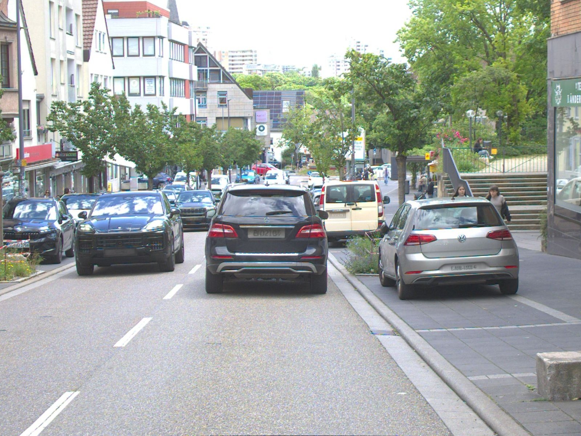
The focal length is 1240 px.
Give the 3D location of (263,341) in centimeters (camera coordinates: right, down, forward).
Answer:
(-29, 134, 1362)

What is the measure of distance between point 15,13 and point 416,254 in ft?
99.2

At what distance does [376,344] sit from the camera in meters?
13.6

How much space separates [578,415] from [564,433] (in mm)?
618

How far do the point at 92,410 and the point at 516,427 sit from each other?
3078mm

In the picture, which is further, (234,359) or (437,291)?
(437,291)

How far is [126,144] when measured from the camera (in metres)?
42.2

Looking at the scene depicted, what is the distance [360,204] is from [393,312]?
1768 centimetres

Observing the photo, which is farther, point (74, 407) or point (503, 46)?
point (503, 46)

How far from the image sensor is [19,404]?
9.54 m

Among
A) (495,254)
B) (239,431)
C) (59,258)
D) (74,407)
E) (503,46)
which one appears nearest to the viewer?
(239,431)

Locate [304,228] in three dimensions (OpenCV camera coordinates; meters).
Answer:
(0.20, 0.16, 18.64)

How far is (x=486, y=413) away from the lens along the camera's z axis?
29.7ft

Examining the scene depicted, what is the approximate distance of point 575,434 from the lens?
810 centimetres

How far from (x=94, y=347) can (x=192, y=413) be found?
4.40 meters

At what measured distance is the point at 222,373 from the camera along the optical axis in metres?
11.2

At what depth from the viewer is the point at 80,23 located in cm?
6787

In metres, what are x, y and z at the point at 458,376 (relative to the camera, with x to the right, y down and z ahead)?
(1.48, 1.38, 10.94)

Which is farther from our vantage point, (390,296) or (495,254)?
(390,296)

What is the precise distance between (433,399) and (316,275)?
343 inches

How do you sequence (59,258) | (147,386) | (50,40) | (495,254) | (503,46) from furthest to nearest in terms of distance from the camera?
(503,46) → (50,40) → (59,258) → (495,254) → (147,386)

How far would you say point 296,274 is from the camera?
727 inches

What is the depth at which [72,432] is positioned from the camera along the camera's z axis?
8.29 m
